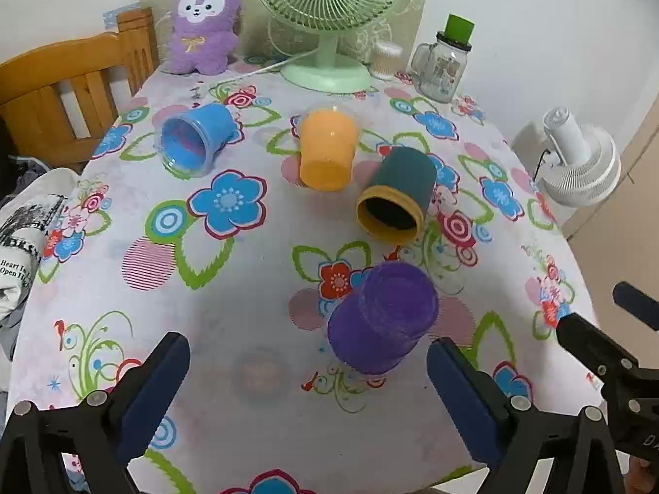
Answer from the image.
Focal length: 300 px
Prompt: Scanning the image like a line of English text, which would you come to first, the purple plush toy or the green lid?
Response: the purple plush toy

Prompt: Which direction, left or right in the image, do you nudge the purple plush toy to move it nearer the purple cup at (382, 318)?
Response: right

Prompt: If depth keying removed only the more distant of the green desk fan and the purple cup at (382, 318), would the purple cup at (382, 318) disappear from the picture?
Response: no

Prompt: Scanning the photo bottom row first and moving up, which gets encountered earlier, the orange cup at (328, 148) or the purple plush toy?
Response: the orange cup

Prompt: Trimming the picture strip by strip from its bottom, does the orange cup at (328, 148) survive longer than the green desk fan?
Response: no

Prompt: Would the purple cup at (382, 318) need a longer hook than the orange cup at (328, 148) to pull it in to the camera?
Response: no

